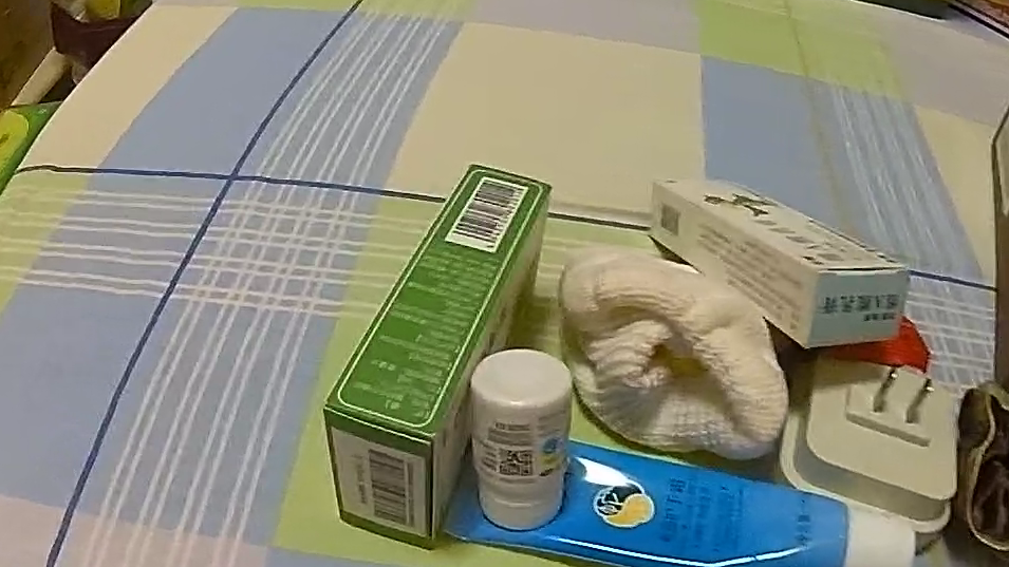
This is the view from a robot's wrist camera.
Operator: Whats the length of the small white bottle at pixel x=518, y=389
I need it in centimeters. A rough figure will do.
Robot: 5
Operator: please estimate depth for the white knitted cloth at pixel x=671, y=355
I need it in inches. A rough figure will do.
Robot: 10
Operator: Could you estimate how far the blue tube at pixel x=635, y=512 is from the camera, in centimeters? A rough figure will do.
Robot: 24
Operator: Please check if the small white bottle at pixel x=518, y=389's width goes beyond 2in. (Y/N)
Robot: N
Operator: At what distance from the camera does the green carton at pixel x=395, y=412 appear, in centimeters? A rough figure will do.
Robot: 19
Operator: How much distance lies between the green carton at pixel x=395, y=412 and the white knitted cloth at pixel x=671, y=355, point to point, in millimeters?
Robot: 91
